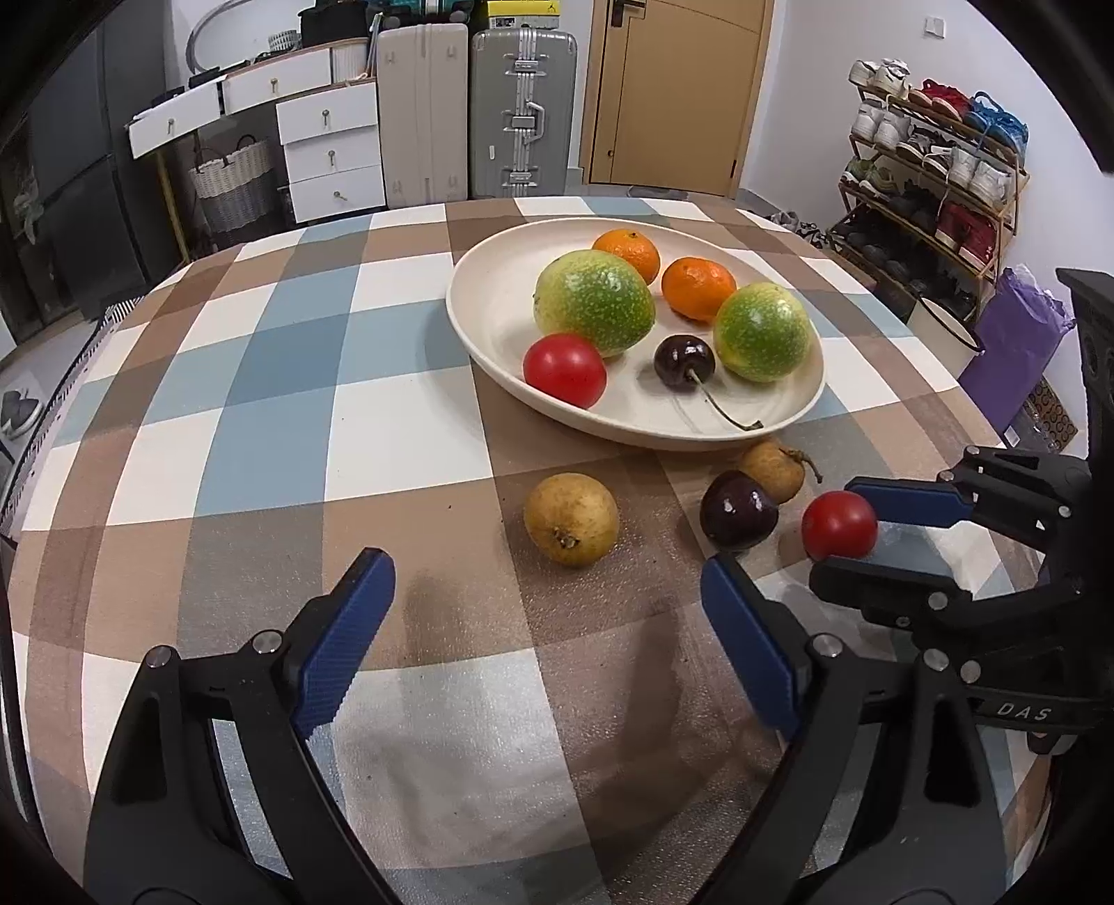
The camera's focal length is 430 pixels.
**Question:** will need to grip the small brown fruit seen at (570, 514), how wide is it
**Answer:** 2.9cm.

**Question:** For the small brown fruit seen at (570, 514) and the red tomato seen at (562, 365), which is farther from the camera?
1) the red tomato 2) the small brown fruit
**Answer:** 1)

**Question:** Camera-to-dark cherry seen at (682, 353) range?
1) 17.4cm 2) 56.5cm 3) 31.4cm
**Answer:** 1)

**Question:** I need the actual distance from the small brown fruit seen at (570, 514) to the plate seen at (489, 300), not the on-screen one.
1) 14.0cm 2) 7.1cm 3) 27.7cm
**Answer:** 1)

